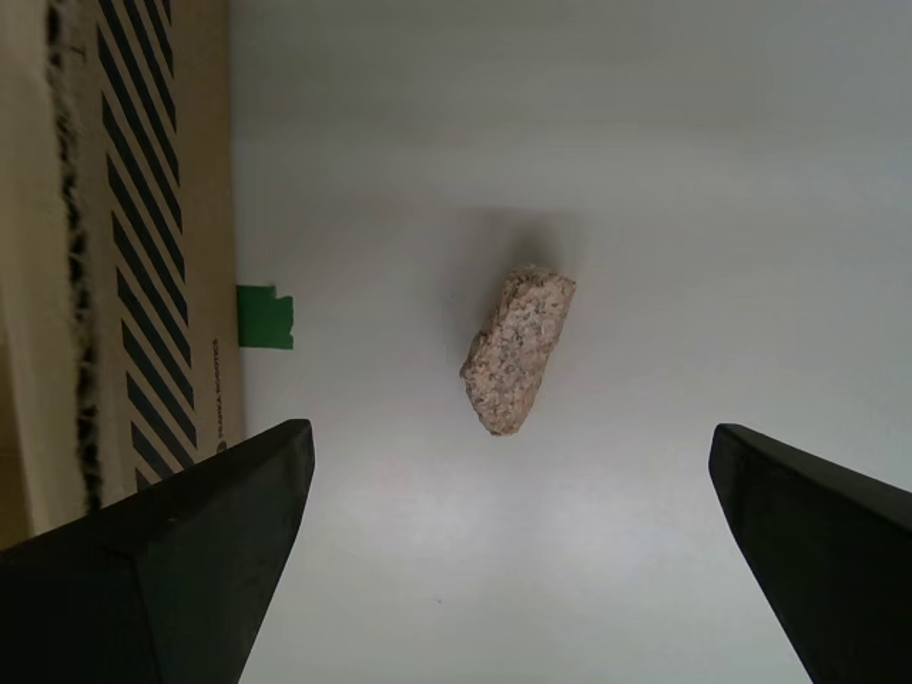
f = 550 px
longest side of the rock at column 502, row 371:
6.1 centimetres
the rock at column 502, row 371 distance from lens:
19.5 centimetres
